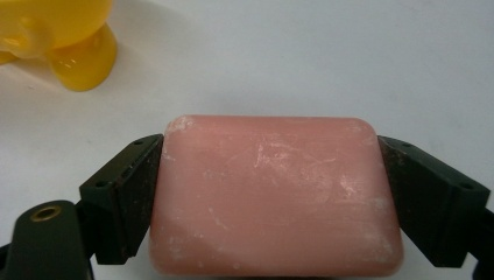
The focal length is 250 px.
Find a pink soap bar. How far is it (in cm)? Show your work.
Location: (275, 207)
Endpoints: (157, 194), (392, 198)
Size in pixels = √((392 - 157)² + (198 - 194)²) = 235 px
Physical size ≈ 7.2 cm
Distance from the camera = focal length · physical size / size in pixels = 250 · 7.2 / 235 = 7.7 cm
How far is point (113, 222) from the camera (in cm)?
6.3
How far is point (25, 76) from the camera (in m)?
0.14
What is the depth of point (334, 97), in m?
0.14
